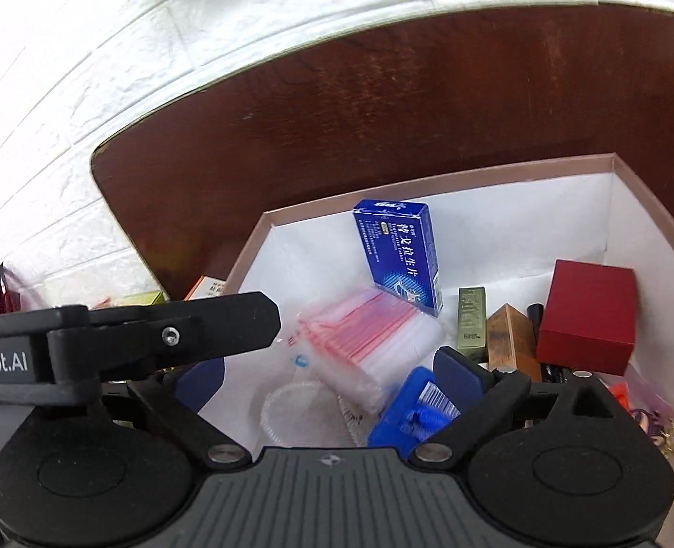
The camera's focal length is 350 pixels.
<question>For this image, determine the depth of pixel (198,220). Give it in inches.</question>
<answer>11.1 in</answer>
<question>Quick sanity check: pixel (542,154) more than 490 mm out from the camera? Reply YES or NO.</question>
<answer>NO</answer>
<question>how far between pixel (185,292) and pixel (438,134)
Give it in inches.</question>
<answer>11.1 in</answer>
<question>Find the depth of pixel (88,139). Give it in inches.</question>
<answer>10.0 in</answer>
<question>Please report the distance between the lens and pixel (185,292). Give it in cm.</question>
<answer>34.2 cm</answer>
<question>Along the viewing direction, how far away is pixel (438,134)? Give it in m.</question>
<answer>0.214 m</answer>
